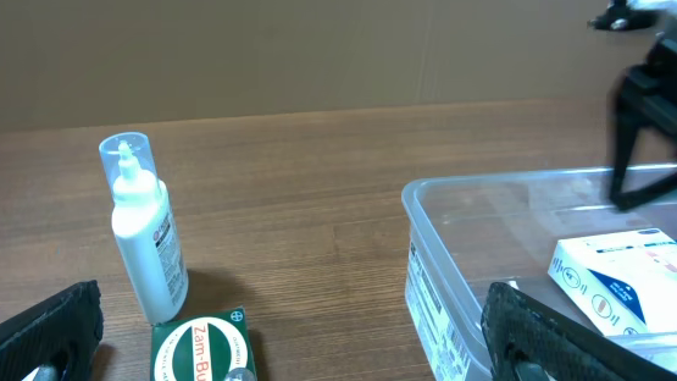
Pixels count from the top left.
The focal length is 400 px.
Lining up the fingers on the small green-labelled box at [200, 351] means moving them 5.8 cm to the left and 13.8 cm down.
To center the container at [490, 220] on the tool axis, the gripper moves 14.4 cm to the right and 9.4 cm down.
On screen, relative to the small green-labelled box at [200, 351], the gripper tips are higher.
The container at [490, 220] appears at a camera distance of 29.0 cm.
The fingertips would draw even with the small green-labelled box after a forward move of 9.5 cm.
